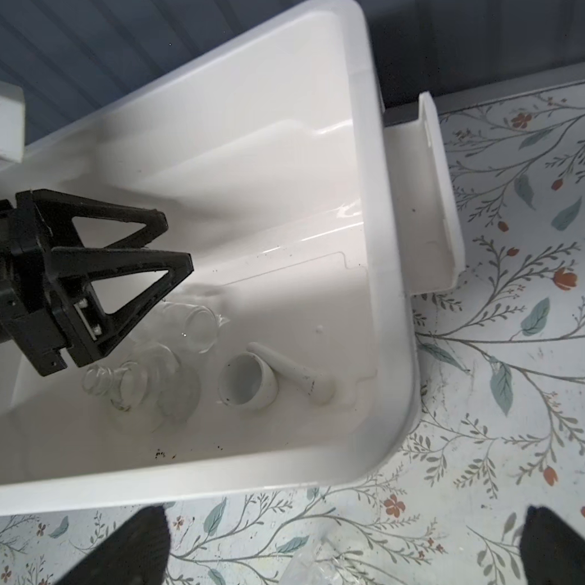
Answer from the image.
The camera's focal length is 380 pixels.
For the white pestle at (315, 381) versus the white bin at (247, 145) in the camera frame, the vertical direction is down.
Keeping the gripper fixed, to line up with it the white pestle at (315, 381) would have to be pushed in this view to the right.
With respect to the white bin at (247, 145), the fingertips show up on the right side of the frame.
